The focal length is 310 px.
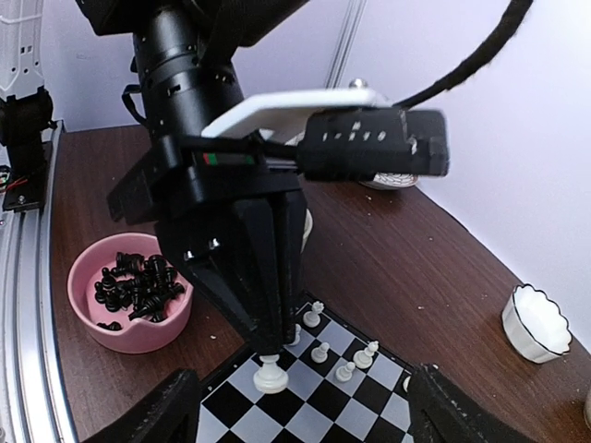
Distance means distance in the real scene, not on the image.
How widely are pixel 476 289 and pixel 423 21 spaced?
1.991 ft

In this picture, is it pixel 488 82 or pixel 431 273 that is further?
pixel 488 82

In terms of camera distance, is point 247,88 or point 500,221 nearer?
point 500,221

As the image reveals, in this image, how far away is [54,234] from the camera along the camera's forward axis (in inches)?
12.31

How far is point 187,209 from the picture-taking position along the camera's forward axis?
112 millimetres

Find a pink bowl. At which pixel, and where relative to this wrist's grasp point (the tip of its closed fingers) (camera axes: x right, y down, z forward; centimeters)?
(138,334), offset (-13.4, 4.0, 13.0)

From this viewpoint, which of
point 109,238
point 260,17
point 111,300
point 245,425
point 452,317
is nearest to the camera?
point 260,17

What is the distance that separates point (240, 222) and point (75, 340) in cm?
24.8

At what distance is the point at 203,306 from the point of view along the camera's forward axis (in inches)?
12.25

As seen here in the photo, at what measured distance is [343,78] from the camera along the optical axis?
846mm

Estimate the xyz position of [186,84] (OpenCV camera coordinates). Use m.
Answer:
(-0.056, -0.066, 0.137)

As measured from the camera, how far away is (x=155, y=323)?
232 millimetres

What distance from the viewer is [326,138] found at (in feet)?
0.34

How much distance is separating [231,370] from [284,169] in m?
0.19

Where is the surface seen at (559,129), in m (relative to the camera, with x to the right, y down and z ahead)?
(0.483, -0.167, 0.428)

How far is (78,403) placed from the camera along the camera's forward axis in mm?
188

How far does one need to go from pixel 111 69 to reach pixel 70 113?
5.22 inches

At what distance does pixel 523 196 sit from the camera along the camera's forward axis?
513 mm
